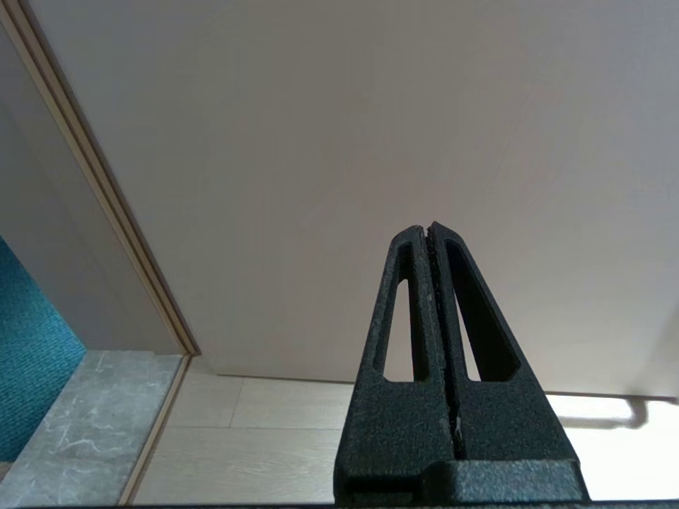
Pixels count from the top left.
[request] Which is at a greater distance from the camera, the spot at pixel 366,31 or the spot at pixel 182,199? Answer in a sentence.
[reply] It would be the spot at pixel 182,199.
[request] Determine whether the spot at pixel 658,186 or the spot at pixel 212,212 is closer to the camera. Tell me briefly.
[reply] The spot at pixel 658,186, it seems.
[request] What's the depth to the spot at pixel 319,38? Round it. Tell me briefly.
[reply] About 52 cm.
